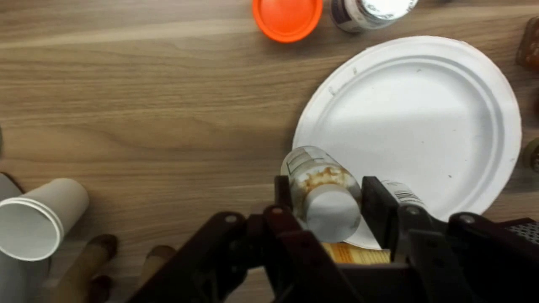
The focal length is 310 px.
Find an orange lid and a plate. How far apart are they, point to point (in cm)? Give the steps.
Orange lid: at (287, 18), depth ~ 22.3 cm
Plate: at (410, 115), depth ~ 30.4 cm
Difference in the image plane ~ 13.9 cm
Depth difference = 30.4 - 22.3 = 8.1 cm
Total distance = sqrt(difference in the image plane**2 + depth difference**2) = sqrt(13.9**2 + 8.1**2) = 16.1 cm
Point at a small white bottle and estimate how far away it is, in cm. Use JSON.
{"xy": [324, 186], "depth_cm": 15.4}
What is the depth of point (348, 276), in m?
0.091
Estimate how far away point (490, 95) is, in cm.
28.0
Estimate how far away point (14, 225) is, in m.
0.283
